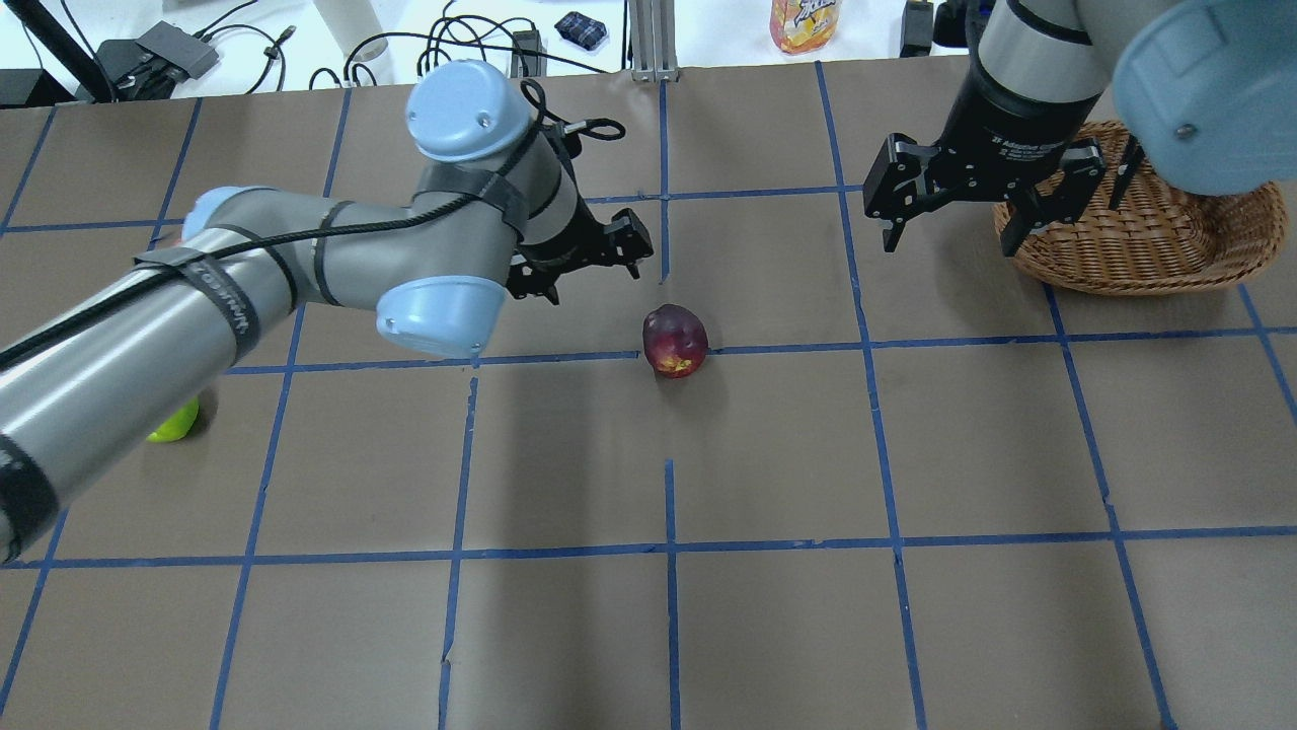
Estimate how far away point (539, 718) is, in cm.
72.1
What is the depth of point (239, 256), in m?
0.435
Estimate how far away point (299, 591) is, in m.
0.788
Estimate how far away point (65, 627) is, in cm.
78.5
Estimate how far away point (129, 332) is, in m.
0.367
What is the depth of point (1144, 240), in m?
0.900
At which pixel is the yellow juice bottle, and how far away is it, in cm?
(796, 26), 113.9 cm
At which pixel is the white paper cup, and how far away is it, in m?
(352, 22), 1.169 m
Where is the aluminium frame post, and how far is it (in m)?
(654, 55), 1.025 m
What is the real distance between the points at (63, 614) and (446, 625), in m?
0.439
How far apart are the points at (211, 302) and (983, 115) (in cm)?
46.3
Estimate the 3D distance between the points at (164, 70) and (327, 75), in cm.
30.1
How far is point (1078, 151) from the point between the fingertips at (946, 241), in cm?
11.4
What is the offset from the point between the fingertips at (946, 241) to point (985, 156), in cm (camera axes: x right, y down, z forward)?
-2.9, -3.1, -12.6
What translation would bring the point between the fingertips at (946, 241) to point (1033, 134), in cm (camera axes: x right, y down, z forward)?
-1.3, -3.6, -15.2
